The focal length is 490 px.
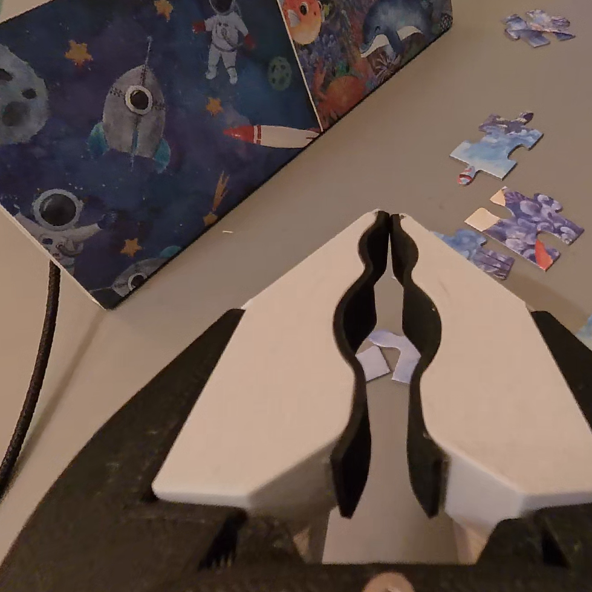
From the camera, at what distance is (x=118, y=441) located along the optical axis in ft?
0.260

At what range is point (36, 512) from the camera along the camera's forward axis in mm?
72

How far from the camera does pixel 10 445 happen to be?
0.679ft

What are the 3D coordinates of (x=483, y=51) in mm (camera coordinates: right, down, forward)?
(132, -171, 309)

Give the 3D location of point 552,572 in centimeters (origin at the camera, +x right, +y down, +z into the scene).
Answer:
(2.8, 3.0, 4.9)

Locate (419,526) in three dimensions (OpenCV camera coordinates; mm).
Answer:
(43, 76, 159)

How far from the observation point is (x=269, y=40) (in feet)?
0.793

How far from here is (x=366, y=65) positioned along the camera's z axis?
0.290 meters

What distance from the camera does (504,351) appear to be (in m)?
0.082

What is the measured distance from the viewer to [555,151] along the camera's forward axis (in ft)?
0.798

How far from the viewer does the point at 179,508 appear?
0.227ft

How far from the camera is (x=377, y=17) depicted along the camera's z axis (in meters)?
0.282
